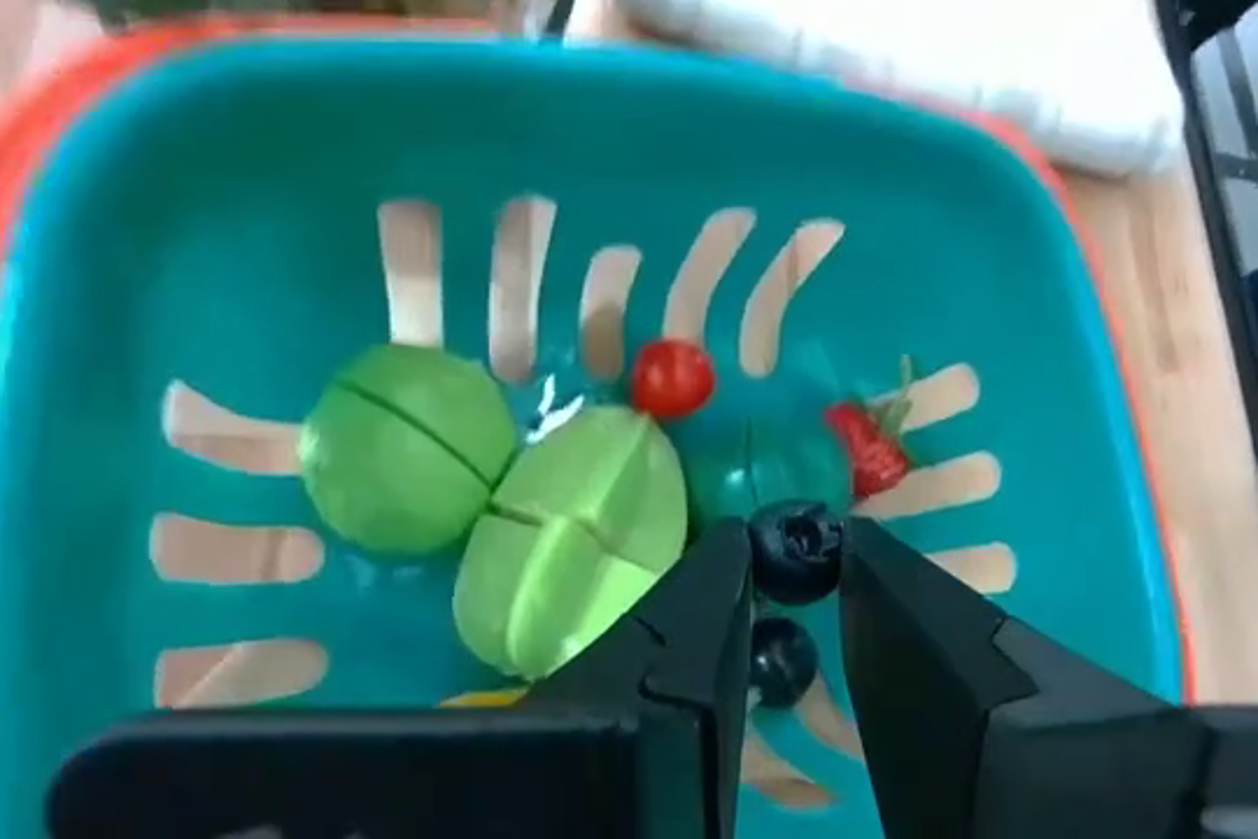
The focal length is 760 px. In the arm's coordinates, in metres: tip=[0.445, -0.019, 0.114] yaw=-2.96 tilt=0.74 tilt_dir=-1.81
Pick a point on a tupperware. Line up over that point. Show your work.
Tupperware: pixel (1105, 350)
Going straight down, the gripper lands at: (806, 557)
Error right in the image ≈ 0.101 m
Error up in the image ≈ 0.062 m
Image right, in the arm's axes = (cos(yaw), sin(yaw)) = (cos(-2.96), sin(-2.96)) = (-0.984, -0.181)
Image up, in the arm's axes = (-sin(yaw), cos(yaw)) = (0.181, -0.984)
Move = error right × image right + error up × image up = 0.101 × (-0.984, -0.181) + 0.062 × (0.181, -0.984) = (-0.088, -0.079) m
Target = tip + move = (0.445, -0.019) + (-0.088, -0.079) = (0.357, -0.098) m
Length of the move = √((-0.088)² + (-0.079)²) = 0.118 m
Lined up already (within 0.02 m)? 0.118 ≥ 0.02, so no
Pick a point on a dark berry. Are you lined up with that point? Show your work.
Dark berry: pixel (797, 541)
Going straight down, the gripper lands at: (806, 557)
Error right in the image ≈ -0.004 m
Error up in the image ≈ 0.002 m
Image right, in the arm's axes = (cos(yaw), sin(yaw)) = (cos(-2.96), sin(-2.96)) = (-0.984, -0.181)
Image up, in the arm's axes = (-sin(yaw), cos(yaw)) = (0.181, -0.984)
Move = error right × image right + error up × image up = -0.004 × (-0.984, -0.181) + 0.002 × (0.181, -0.984) = (0.004, -0.001) m
Target = tip + move = (0.445, -0.019) + (0.004, -0.001) = (0.449, -0.020) m
Length of the move = √(0.004² + (-0.001)²) = 0.004 m
Lined up (within 0.02 m)? 0.004 < 0.02, so yes
